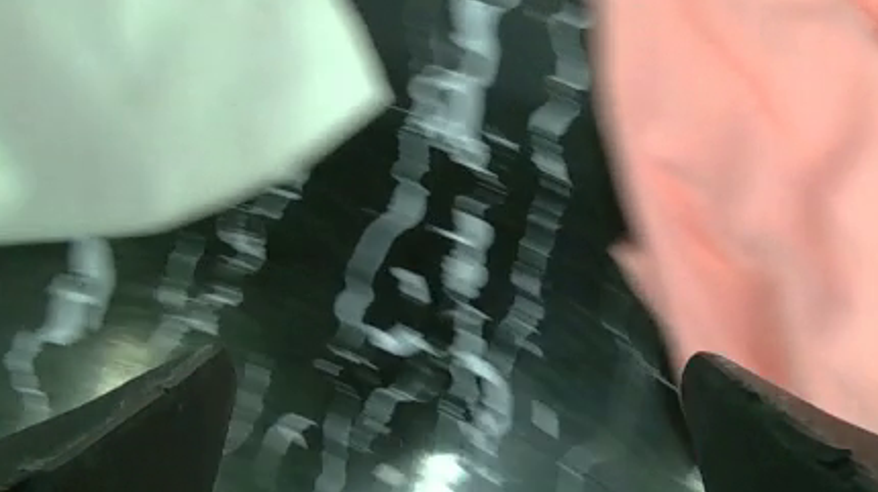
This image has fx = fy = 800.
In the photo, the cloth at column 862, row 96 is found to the right of the gripper.
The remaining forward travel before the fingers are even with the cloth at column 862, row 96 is 182 millimetres.
